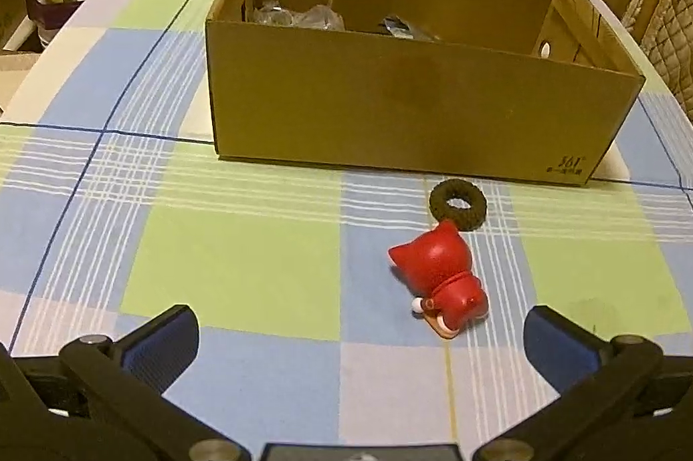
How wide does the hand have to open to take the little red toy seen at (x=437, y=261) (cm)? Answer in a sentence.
Side to side, the width of the little red toy seen at (x=437, y=261) is about 4.0cm.
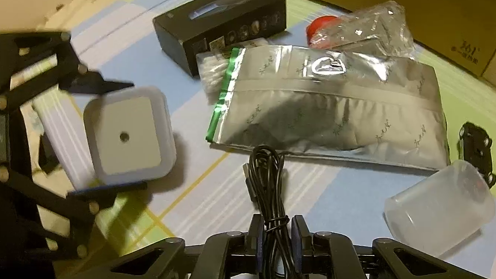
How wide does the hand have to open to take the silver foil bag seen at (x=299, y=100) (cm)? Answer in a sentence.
Side to side, the width of the silver foil bag seen at (x=299, y=100) is about 7.3cm.
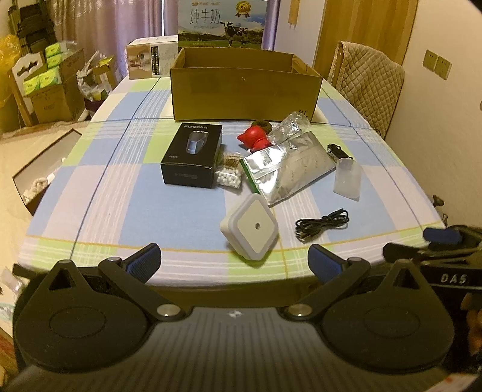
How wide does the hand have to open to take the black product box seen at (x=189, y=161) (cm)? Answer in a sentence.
Side to side, the width of the black product box seen at (x=189, y=161) is about 8.2cm.
